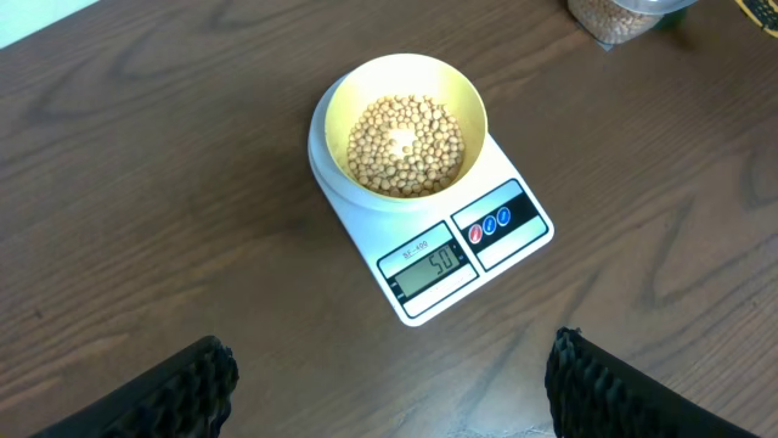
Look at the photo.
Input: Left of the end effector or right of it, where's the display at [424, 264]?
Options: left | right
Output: right
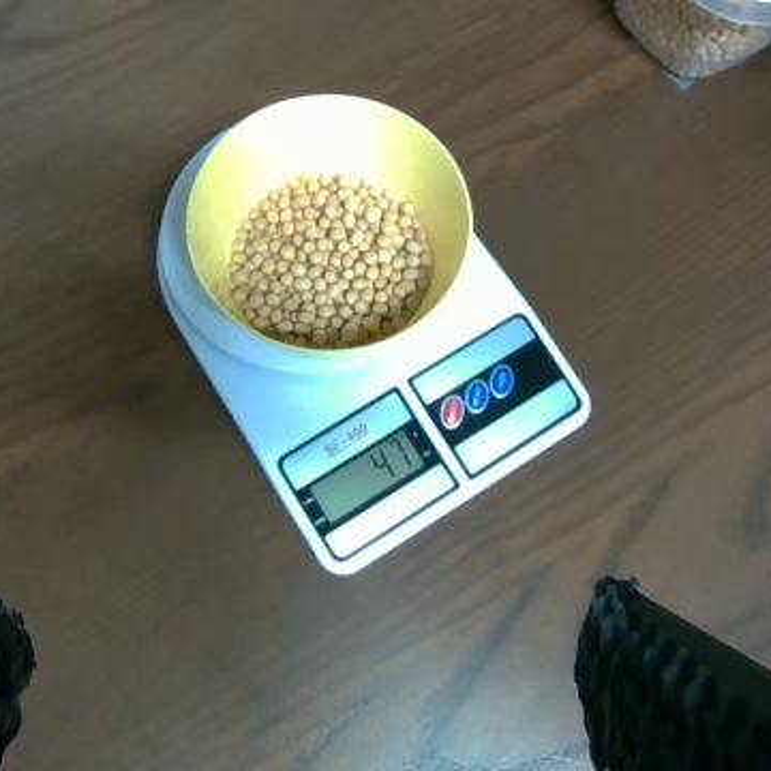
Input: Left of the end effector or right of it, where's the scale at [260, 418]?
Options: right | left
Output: left
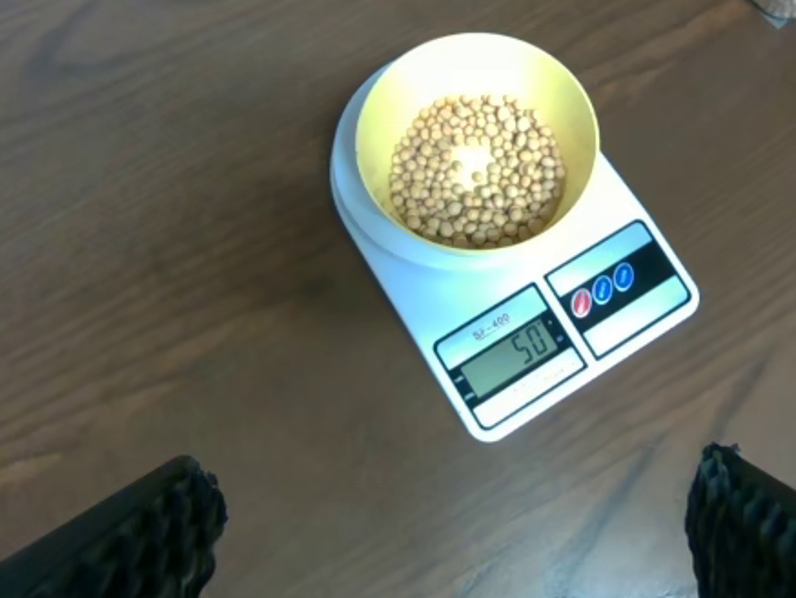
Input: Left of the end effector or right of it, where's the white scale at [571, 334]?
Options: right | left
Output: right
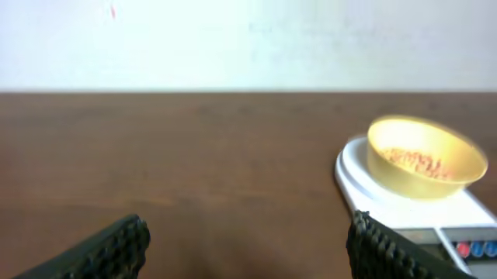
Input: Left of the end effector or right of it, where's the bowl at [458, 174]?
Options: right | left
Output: right
